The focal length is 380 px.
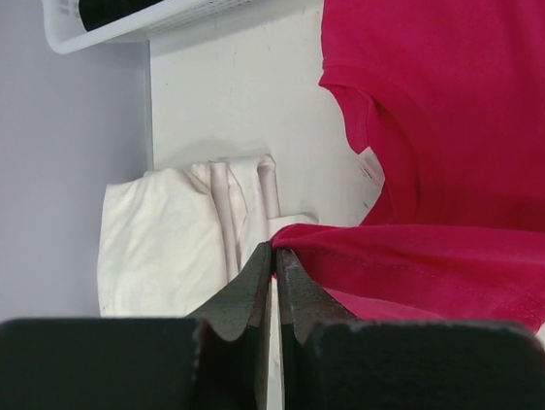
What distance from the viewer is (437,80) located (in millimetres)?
289

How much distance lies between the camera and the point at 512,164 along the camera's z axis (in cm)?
26.3

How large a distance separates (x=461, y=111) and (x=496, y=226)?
0.09m

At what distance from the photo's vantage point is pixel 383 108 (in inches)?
12.13

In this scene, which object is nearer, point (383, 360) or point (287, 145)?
point (383, 360)

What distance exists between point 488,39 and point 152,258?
1.167 feet

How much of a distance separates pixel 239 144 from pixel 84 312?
0.995 feet

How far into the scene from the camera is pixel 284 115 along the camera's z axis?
37.8 centimetres

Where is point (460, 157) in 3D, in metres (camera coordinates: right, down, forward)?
(0.141, -0.035, 0.283)

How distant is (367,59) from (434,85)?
0.06 meters

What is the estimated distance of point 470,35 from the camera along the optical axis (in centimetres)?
27.4

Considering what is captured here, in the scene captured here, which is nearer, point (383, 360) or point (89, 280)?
point (383, 360)

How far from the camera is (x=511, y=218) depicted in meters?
0.26

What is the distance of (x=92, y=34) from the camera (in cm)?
37.7

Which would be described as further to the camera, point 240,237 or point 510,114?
point 240,237

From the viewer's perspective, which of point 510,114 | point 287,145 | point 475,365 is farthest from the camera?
point 287,145

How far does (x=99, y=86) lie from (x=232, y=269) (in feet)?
1.01

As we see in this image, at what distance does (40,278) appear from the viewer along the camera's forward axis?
0.45 metres

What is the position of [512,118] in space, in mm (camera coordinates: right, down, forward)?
(169, -61, 262)

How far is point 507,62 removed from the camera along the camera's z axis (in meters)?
0.26

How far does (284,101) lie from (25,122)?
0.964ft

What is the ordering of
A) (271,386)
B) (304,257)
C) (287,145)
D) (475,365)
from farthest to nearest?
(287,145)
(304,257)
(271,386)
(475,365)

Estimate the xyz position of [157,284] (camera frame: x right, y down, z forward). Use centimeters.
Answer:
(-12.0, 8.3, 40.0)
